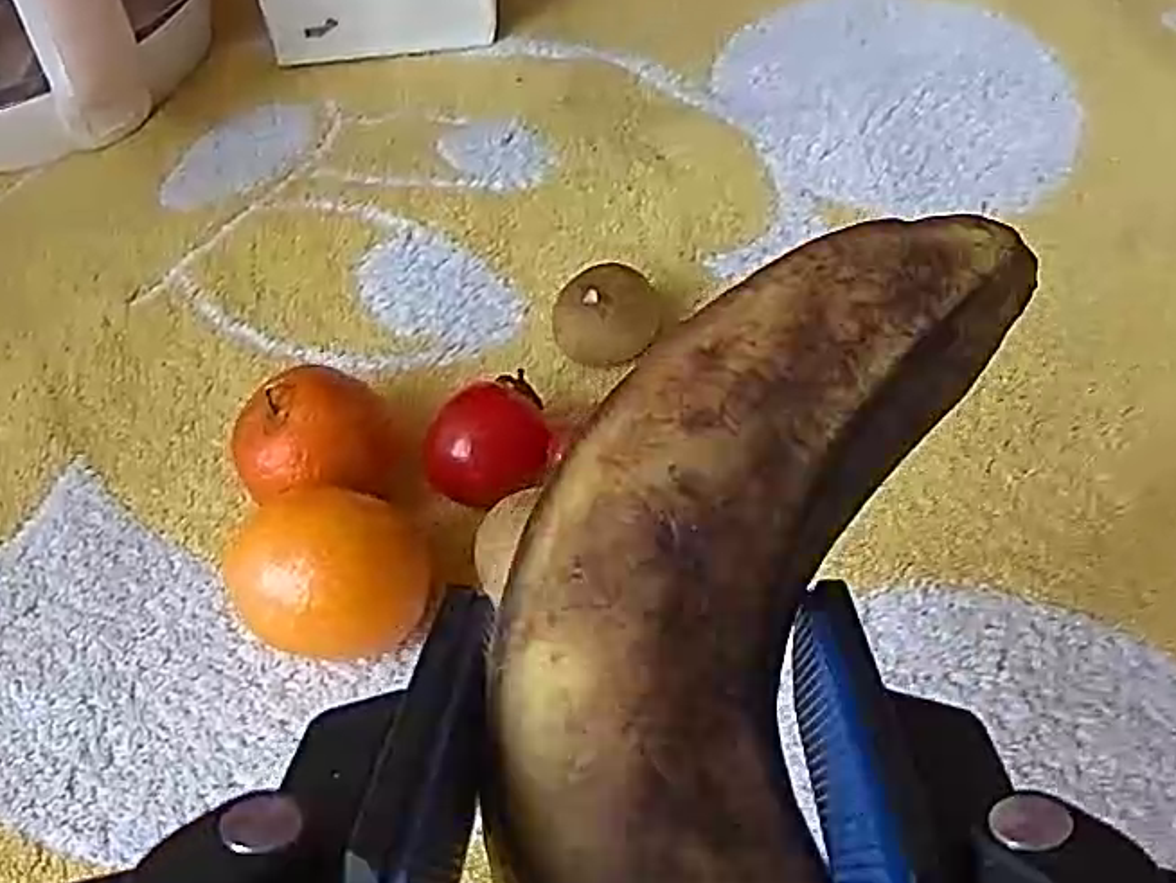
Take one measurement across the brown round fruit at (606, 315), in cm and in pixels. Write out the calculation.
Actual size ≈ 2.8 cm
Opposite edges: (567, 355), (644, 277)
Apparent size = √((644 - 567)² + (355 - 277)²) = 110 px
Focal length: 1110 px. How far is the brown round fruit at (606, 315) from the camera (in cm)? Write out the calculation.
Depth = focal length · actual size / apparent size = 1110 · 2.8 / 110 = 28.3 cm
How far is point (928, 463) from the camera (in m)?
0.260
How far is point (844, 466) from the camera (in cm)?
11.6
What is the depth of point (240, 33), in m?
0.445
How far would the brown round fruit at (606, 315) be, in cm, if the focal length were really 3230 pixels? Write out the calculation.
Depth = focal length · actual size / apparent size = 3230 · 2.8 / 110 = 82.2 cm
